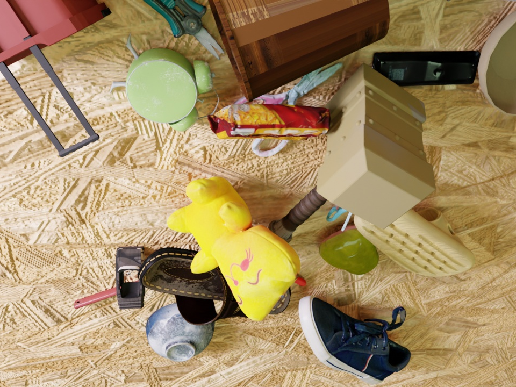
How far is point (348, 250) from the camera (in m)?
0.78
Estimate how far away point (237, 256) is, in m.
0.62
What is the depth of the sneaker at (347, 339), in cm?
89.1
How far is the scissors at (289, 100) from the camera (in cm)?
65.2
